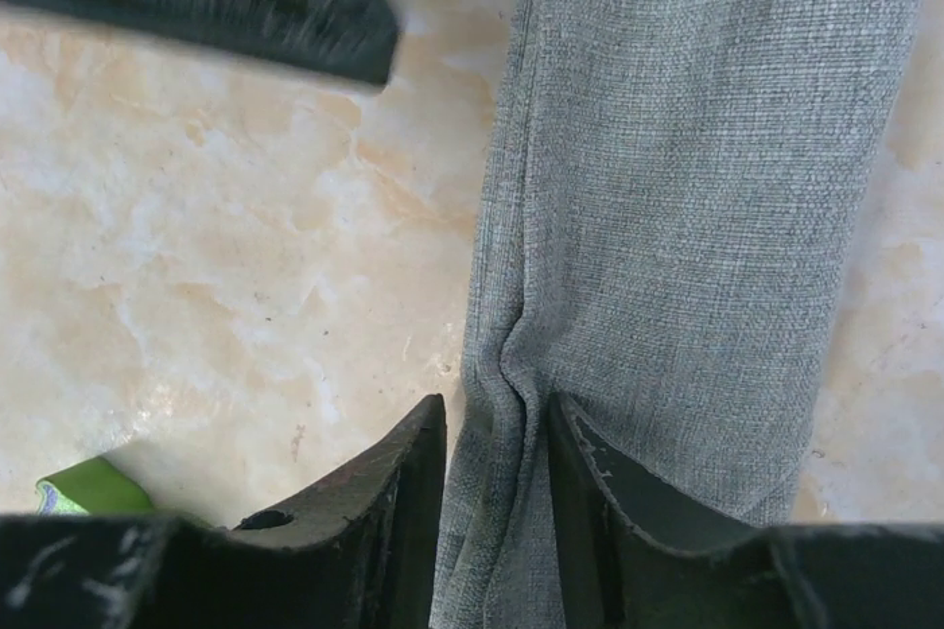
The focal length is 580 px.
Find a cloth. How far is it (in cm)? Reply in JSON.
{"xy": [692, 111], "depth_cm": 13.8}
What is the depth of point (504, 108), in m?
0.14
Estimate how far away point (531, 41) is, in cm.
13.7
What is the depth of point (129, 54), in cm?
16.5
